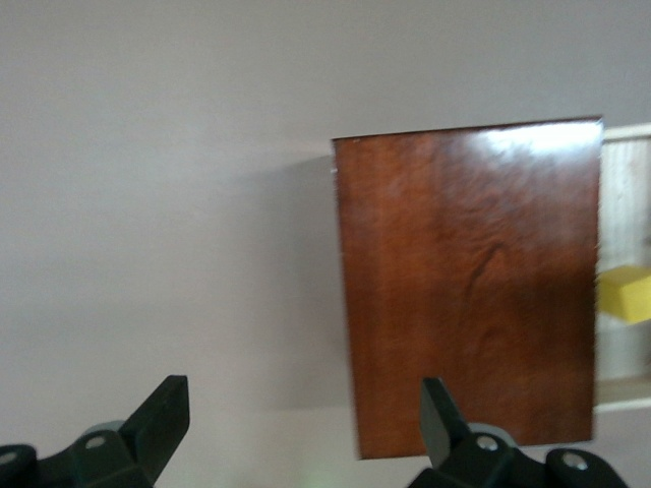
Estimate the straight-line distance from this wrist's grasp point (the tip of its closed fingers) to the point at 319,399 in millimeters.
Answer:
524

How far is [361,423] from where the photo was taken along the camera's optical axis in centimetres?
42.9

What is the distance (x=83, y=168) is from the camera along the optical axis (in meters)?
0.599

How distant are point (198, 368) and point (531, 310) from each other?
509mm

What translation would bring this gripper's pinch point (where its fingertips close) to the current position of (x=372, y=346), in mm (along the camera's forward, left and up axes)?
(249, -57, -40)

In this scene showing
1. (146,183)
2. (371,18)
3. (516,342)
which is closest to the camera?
(516,342)

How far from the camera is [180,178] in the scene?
598 mm

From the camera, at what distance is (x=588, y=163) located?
37.4cm

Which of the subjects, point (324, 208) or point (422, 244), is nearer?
point (422, 244)

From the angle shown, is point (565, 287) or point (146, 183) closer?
point (565, 287)

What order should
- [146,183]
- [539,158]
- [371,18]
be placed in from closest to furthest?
1. [539,158]
2. [371,18]
3. [146,183]

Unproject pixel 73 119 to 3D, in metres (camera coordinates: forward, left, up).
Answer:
(0.586, 0.383, 0.194)

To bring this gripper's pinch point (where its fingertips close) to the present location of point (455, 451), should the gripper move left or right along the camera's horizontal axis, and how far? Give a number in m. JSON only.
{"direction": "right", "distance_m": 0.045}

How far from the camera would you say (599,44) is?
54.7 cm

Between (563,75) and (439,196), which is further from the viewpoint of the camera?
(563,75)

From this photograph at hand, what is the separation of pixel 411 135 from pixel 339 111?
0.228 meters

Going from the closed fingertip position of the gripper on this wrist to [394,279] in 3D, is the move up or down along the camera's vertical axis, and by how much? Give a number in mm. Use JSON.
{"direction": "up", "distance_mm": 31}

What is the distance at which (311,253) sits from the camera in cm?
61.2

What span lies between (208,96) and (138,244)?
0.829ft

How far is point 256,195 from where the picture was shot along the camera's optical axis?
1.965ft

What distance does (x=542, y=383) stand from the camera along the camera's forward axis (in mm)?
416

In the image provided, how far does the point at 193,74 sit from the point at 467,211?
0.439m

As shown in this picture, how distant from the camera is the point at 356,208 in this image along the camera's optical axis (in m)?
0.390

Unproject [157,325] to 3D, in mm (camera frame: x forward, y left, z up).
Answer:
(639, 279, -126)

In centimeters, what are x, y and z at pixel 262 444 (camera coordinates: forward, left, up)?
(67.2, 11.3, -33.7)

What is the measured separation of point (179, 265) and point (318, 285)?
0.222 meters

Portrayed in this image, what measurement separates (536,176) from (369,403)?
0.287 metres
